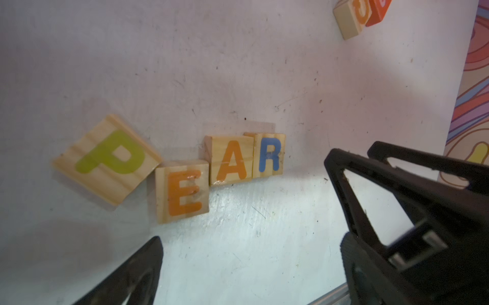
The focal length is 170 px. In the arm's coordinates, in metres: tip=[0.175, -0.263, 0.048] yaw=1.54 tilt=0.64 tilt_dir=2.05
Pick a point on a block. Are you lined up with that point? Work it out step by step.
Block: pixel (231, 159)
Spot straight below the gripper: (217, 215)
Offset right in the picture ~ 0.005 m
Offset up in the picture ~ 0.041 m
Picture right, in the arm's axes = (cos(yaw), sin(yaw)) = (cos(1.54), sin(1.54)) = (0.031, 1.000)
Picture up, in the arm's axes = (-sin(yaw), cos(yaw)) = (-1.000, 0.031)
Move = offset right * picture right + offset up * picture up = 0.005 * (0.031, 1.000) + 0.041 * (-1.000, 0.031) = (-0.041, 0.006) m
New position = tip + move = (0.175, -0.263) + (-0.041, 0.006) = (0.134, -0.257) m
Length of the move = sqrt((-0.041)**2 + 0.006**2) = 0.041 m
Lined up (within 0.02 m)? 0.041 >= 0.02, so no
